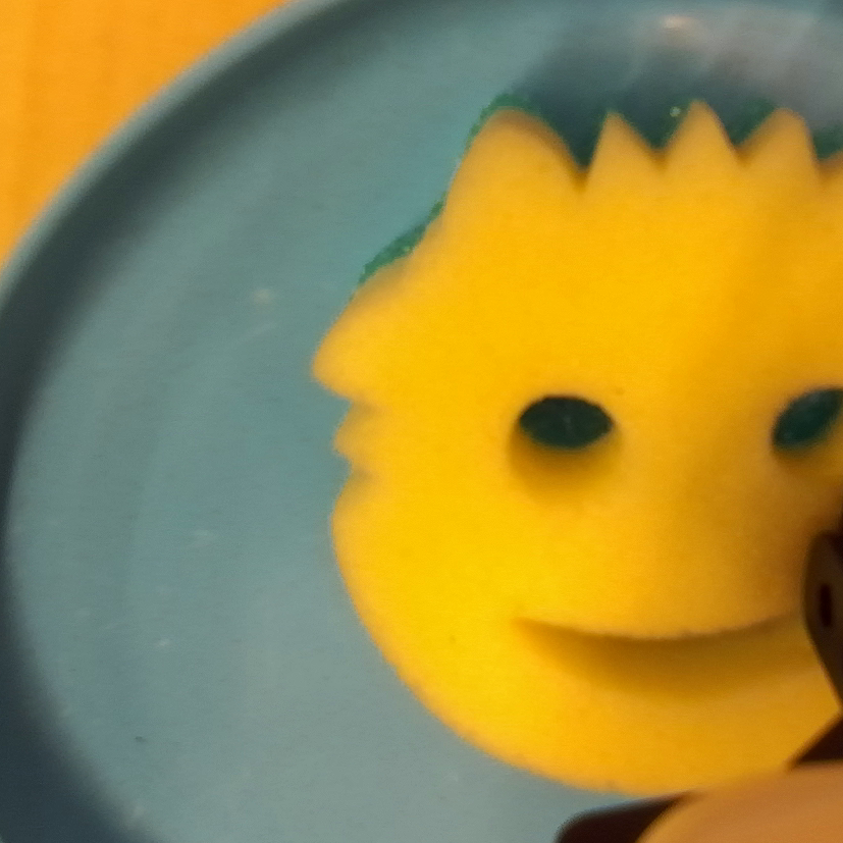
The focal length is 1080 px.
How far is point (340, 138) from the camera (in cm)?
15.9
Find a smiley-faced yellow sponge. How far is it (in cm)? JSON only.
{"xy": [618, 512], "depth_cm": 14.8}
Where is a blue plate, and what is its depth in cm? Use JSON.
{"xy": [150, 551], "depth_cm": 19.3}
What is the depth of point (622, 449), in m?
0.146
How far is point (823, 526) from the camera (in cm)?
15.3
